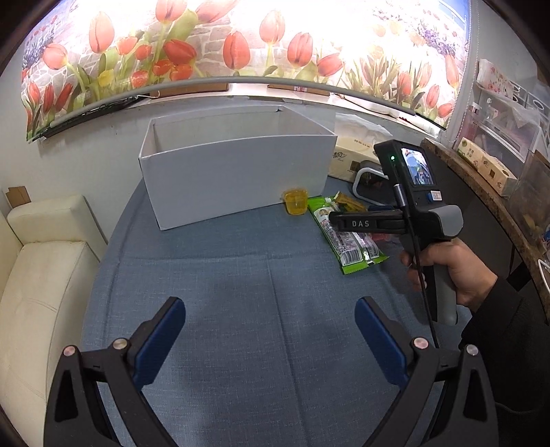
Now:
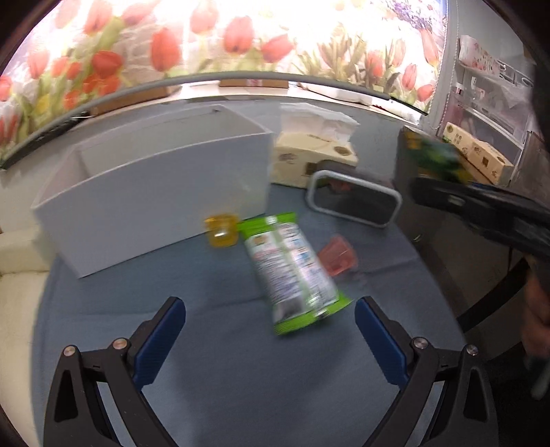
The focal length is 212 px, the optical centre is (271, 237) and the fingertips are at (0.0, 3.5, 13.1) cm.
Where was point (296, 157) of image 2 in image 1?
[345, 156]
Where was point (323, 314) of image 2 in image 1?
[371, 263]
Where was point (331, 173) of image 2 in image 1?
[373, 171]
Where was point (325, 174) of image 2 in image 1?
[368, 171]
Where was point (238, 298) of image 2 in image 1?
[313, 249]
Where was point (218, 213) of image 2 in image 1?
[292, 190]
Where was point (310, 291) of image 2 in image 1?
[362, 247]
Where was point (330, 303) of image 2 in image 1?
[374, 257]
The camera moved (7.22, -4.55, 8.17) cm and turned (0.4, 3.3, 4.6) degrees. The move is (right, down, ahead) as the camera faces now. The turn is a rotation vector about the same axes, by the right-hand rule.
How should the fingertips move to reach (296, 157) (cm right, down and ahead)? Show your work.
In image 1: (345, 156)
Lens distortion: too large to triangulate
Estimated depth ≈ 30.7 cm
Right of the camera ≈ 3.8 cm
Down from the camera ≈ -12.3 cm
Offset = (right, down, depth) - fingertips = (3.8, -12.3, 30.7) - (0.0, 3.5, 13.1) = (3.8, -15.8, 17.6) cm
Between the fingers? no
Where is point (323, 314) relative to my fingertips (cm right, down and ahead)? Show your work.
In image 1: (371, 263)
Lens distortion: small
Without the rotation = (371, 263) rotated by (-0.4, -3.3, -4.6) degrees = (358, 256)
Shift in y = 256 - 314 = -58 px
Pixels from centre = 256 - 237 = 19 px
Depth = (focal length * move down - pixels from centre * move ahead) / shift = (212 * (-4.55) - 19 * 8.17) / (-58) = (-964.6 - 155.23) / (-58) = -1119.83 / (-58) = 19.3 cm
Right of the camera ≈ 5.1 cm
Down from the camera ≈ 7.5 cm
Offset = (right, down, depth) - fingertips = (5.1, 7.5, 19.3) - (0.0, 3.5, 13.1) = (5.1, 4.0, 6.2) cm
Between the fingers? no
